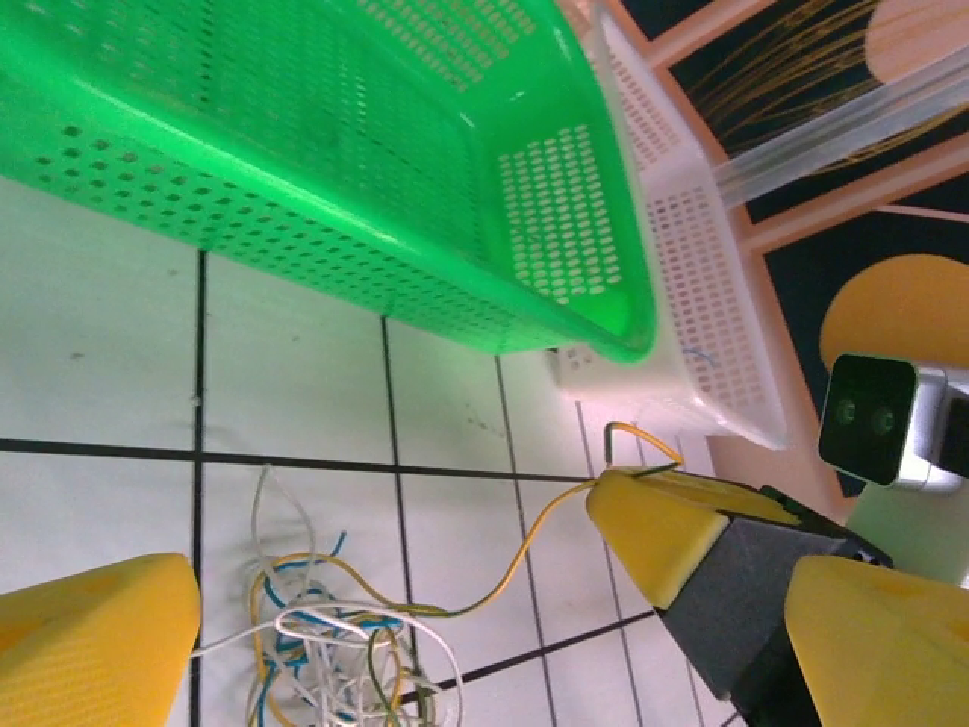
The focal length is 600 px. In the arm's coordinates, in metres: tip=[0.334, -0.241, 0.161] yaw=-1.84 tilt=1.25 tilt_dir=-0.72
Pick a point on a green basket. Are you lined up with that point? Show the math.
Green basket: at (409, 158)
Spot straight below the gripper: (79, 654)
Offset right in the picture ≈ 0.089 m
Offset up in the picture ≈ 0.292 m
Picture right, in the arm's axes = (cos(yaw), sin(yaw)) = (cos(-1.84), sin(-1.84)) = (-0.266, -0.964)
Picture up, in the arm's axes = (-sin(yaw), cos(yaw)) = (0.964, -0.266)
Move = offset right · picture right + offset up · picture up = 0.089 · (-0.266, -0.964) + 0.292 · (0.964, -0.266) = (0.258, -0.163) m
Target = tip + move = (0.334, -0.241) + (0.258, -0.163) = (0.592, -0.404) m
Distance to move = √(0.258² + (-0.163)²) = 0.305 m
Lined up (within 0.02 m)? 0.305 ≥ 0.02, so no
